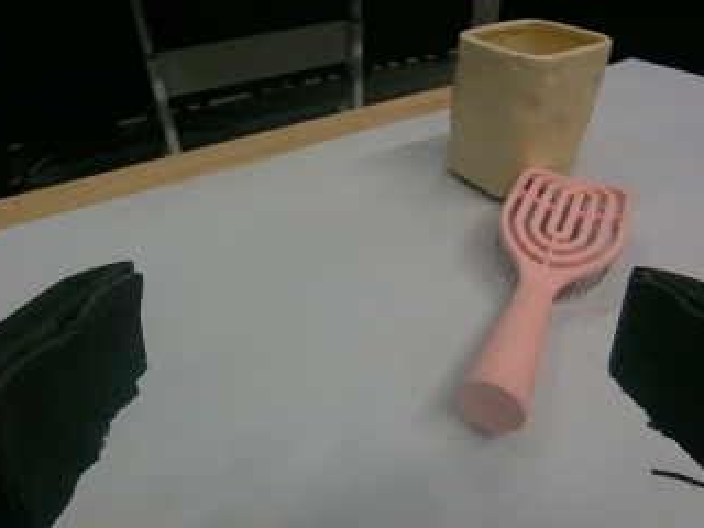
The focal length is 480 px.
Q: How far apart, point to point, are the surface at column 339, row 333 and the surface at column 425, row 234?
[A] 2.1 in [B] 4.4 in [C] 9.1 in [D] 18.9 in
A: B
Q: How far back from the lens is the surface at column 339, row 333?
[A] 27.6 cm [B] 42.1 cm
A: A
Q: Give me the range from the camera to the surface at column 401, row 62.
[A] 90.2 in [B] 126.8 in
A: A
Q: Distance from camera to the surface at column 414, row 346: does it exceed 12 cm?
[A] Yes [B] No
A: A
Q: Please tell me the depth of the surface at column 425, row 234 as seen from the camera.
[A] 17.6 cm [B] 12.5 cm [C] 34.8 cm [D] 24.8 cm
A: C
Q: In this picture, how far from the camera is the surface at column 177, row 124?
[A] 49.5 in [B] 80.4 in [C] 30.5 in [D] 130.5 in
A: B
